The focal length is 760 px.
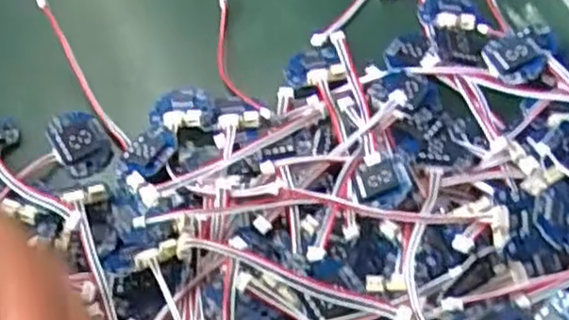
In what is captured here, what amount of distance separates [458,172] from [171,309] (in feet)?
0.410

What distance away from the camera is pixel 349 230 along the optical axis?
0.292 metres

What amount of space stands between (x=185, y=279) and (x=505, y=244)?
0.388 ft

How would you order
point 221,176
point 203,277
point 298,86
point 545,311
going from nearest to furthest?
point 545,311 < point 203,277 < point 221,176 < point 298,86

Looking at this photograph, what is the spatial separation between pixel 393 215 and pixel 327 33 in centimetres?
11.9

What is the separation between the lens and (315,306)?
10.66 inches

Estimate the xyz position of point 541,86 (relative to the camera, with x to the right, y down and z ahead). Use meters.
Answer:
(0.115, -0.033, 0.336)

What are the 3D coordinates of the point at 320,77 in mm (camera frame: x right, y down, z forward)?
(16, -38, 347)

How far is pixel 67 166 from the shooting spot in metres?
0.330

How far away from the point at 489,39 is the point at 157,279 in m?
0.191

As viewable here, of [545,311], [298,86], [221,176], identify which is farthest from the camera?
[298,86]

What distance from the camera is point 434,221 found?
0.282 metres

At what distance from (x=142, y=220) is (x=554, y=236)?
0.513ft

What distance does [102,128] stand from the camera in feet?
1.117

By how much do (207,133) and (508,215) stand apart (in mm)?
134

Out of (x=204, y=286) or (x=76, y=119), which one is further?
(x=76, y=119)

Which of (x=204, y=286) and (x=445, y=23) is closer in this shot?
(x=204, y=286)

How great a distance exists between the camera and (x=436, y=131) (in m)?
0.325

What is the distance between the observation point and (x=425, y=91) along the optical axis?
33.5 cm

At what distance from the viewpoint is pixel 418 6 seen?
14.89 inches

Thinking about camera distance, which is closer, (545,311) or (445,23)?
(545,311)

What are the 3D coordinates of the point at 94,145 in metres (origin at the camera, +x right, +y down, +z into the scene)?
(-0.083, -0.006, 0.334)

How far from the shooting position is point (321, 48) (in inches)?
14.34
